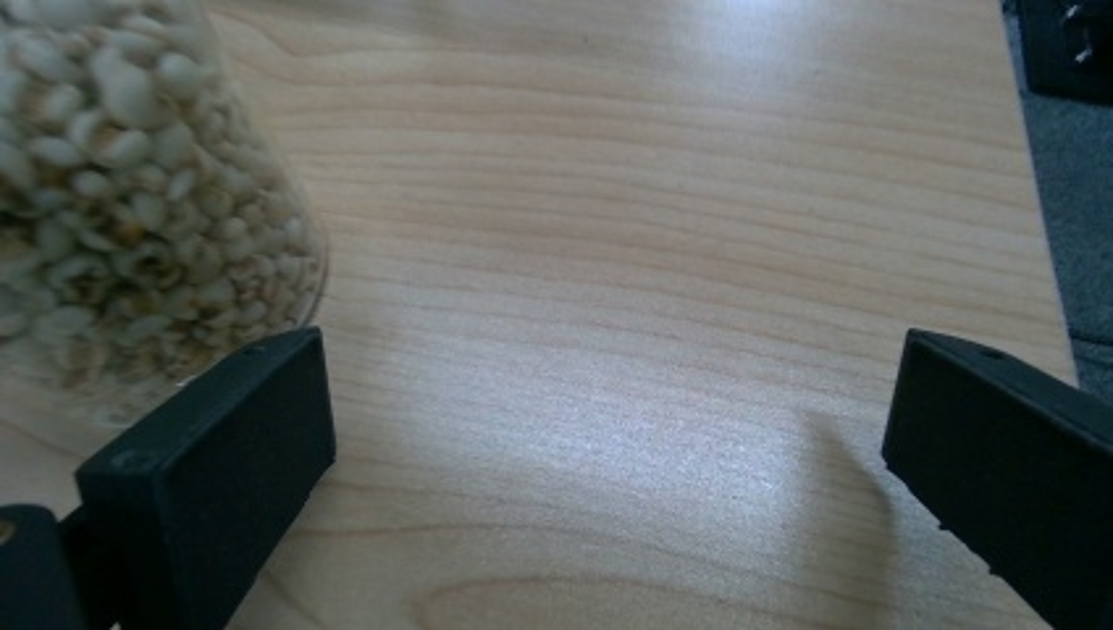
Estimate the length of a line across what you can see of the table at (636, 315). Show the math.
True span ≈ 15.2 cm
Edges: (318, 315), (1059, 315)
Span in pixels = 1059 − 318 = 741 px
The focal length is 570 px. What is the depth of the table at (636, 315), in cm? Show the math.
Depth = focal length × true span ÷ span in pixels = 570 × 15.2 ÷ 741 = 11.7 cm
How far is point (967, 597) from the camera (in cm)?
9.2
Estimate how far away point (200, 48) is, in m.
0.083
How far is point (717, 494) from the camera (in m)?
0.100
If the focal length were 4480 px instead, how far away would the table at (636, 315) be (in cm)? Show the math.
Depth = focal length × true span ÷ span in pixels = 4480 × 15.2 ÷ 741 = 91.9 cm
